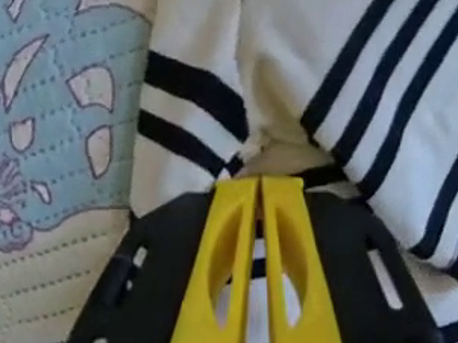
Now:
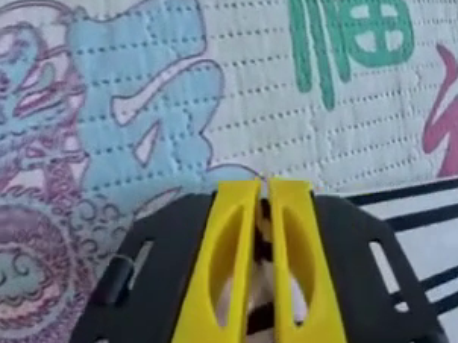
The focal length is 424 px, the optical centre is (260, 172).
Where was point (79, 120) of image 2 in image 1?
out of view
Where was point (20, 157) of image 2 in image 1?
out of view
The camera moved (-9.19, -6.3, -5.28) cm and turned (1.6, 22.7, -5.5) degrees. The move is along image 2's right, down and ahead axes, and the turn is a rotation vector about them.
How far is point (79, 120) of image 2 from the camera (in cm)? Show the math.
Same point in image 1: out of view, so can't triangulate
Depth by eye: about 13.8 cm
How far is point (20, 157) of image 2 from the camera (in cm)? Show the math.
Same point in image 1: out of view, so can't triangulate
Depth by eye: about 12.9 cm
